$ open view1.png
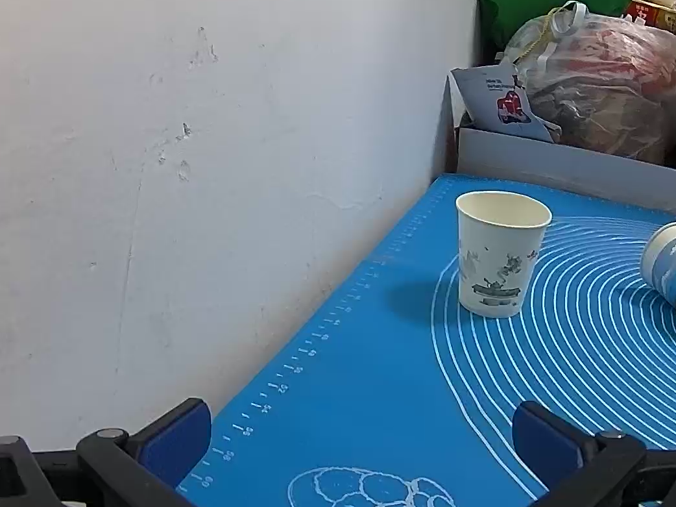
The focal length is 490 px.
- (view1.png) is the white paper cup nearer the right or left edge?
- Right.
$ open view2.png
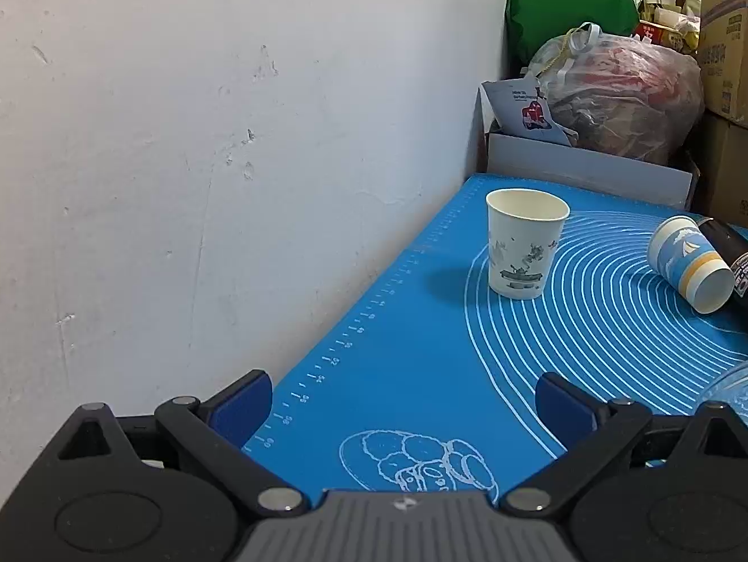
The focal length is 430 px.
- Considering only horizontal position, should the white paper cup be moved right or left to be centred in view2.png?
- Left.
